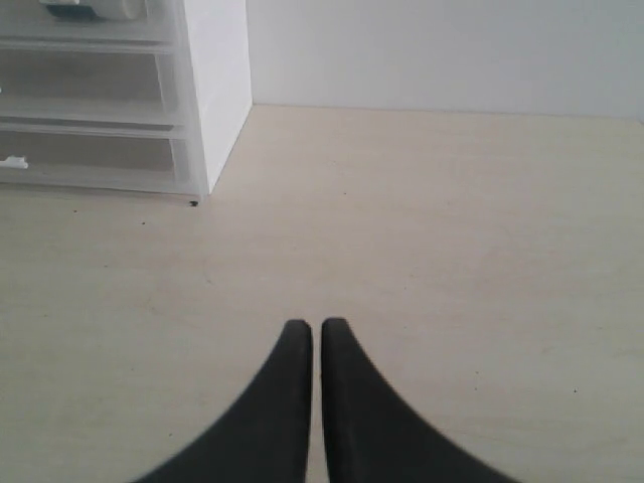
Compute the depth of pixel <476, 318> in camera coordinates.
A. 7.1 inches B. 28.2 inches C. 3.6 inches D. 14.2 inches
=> D
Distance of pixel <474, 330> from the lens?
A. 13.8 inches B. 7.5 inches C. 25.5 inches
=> A
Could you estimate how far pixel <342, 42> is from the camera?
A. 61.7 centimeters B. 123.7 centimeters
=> A
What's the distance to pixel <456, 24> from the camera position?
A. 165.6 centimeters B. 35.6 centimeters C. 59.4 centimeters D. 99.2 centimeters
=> C
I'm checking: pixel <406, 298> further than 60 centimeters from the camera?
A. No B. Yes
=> A
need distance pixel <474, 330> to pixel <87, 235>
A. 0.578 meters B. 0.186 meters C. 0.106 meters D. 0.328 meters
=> D
